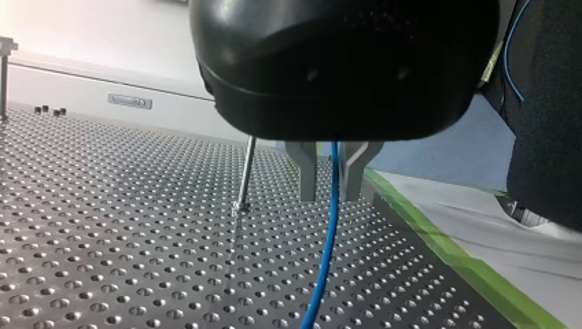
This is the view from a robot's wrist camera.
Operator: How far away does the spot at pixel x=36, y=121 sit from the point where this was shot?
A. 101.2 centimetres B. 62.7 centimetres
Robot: B. 62.7 centimetres
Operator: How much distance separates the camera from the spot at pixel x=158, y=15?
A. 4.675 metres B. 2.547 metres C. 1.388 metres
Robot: C. 1.388 metres
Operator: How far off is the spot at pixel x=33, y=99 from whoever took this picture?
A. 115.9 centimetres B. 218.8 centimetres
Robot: A. 115.9 centimetres
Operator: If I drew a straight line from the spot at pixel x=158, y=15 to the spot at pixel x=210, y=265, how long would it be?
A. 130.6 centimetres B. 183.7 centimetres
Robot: A. 130.6 centimetres
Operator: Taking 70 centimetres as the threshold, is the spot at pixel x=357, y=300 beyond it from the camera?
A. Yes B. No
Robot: B. No
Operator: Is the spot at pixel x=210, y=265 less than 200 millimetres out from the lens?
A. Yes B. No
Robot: B. No
